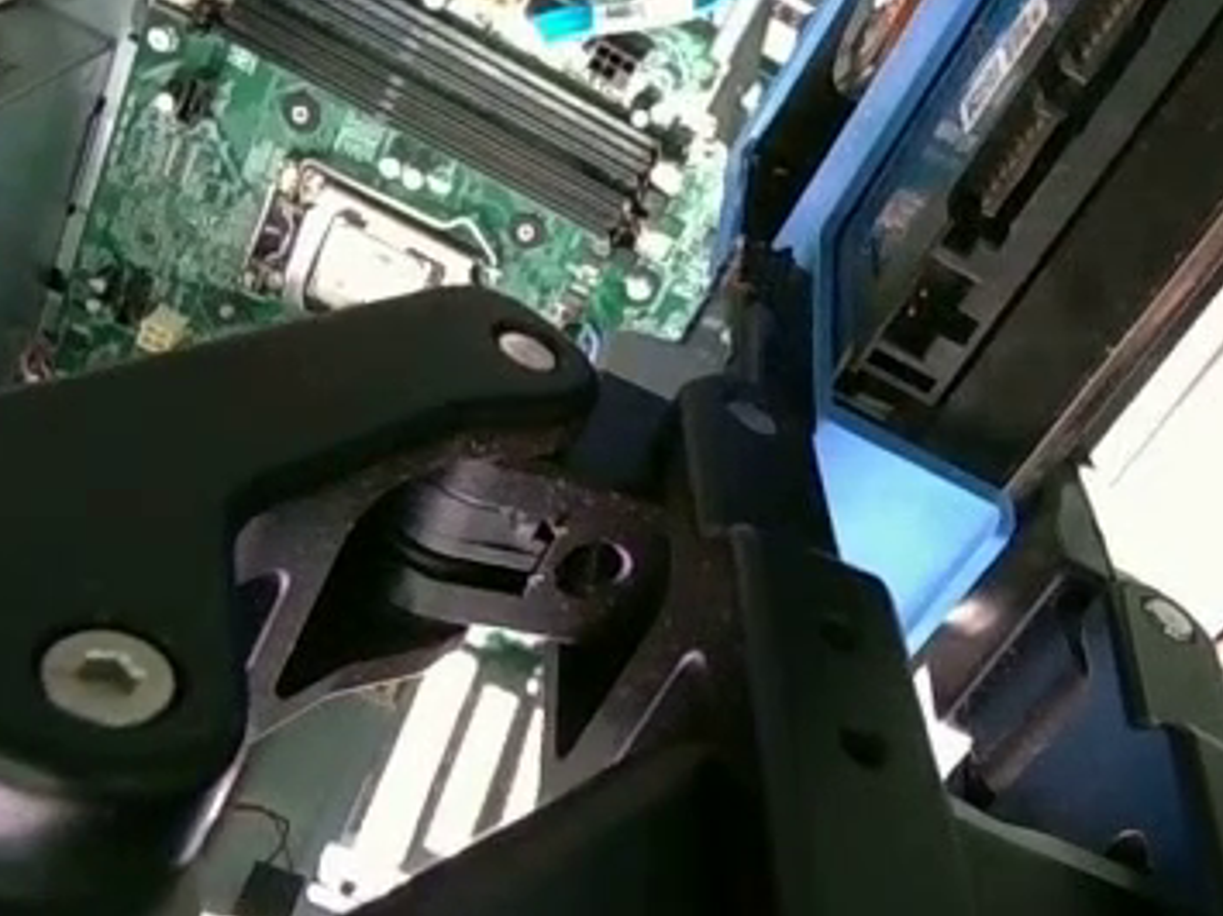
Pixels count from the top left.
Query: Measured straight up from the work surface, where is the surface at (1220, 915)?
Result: 35.5 centimetres.
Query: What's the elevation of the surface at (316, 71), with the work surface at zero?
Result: 1.7 centimetres.
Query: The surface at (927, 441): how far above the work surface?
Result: 29.7 centimetres.
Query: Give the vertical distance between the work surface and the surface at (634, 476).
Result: 31.8 centimetres.
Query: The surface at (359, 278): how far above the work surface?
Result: 1.6 centimetres.
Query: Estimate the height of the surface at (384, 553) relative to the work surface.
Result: 32.8 centimetres.
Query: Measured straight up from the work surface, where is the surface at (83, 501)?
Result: 35.3 centimetres.
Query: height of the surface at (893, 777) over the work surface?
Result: 35.5 centimetres.
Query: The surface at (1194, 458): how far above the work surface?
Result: 0.0 centimetres.
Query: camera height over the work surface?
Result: 41.4 centimetres.
